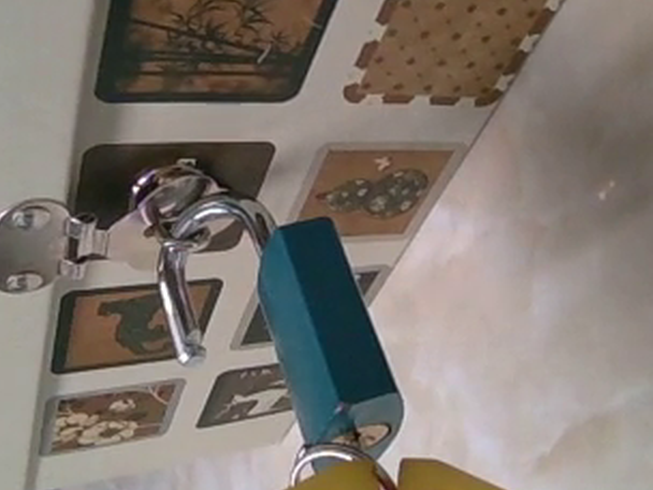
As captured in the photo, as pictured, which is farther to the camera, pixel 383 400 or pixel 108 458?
pixel 108 458

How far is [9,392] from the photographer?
161mm

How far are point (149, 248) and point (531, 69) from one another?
0.067 meters

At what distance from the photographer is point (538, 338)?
13.6 centimetres

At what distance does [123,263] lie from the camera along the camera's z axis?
0.459 ft

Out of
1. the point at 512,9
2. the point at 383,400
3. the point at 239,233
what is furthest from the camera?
the point at 239,233

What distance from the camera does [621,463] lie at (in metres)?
0.121

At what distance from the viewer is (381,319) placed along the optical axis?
184 millimetres

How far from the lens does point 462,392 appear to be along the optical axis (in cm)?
15.7

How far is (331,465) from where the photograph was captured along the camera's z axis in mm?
91

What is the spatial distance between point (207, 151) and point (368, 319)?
0.040m

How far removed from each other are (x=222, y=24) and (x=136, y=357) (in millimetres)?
85

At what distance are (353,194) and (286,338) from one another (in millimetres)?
49

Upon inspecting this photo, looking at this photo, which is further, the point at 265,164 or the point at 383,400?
the point at 265,164

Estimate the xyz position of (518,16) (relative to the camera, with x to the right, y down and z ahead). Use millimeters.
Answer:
(29, -34, 124)

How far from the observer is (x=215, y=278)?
0.513 ft

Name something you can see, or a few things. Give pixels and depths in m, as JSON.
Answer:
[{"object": "small silvery metal key", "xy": [359, 435], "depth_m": 0.100}, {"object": "metal hasp", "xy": [46, 246], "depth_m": 0.127}, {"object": "small blue-bodied padlock", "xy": [331, 332], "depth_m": 0.100}]

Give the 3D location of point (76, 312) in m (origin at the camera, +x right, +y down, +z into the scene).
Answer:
(-0.043, 0.011, 0.149)
